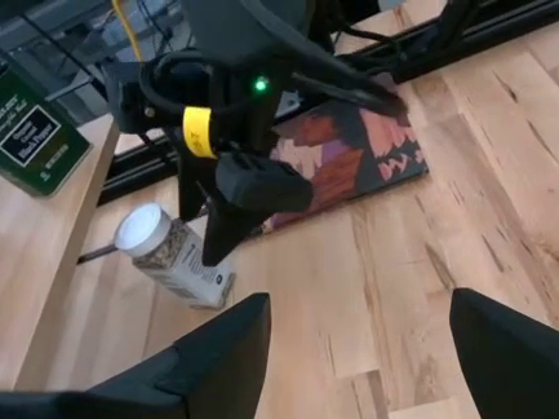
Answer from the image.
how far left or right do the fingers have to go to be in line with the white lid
left 6.0 inches
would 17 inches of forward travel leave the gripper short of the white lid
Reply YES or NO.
NO
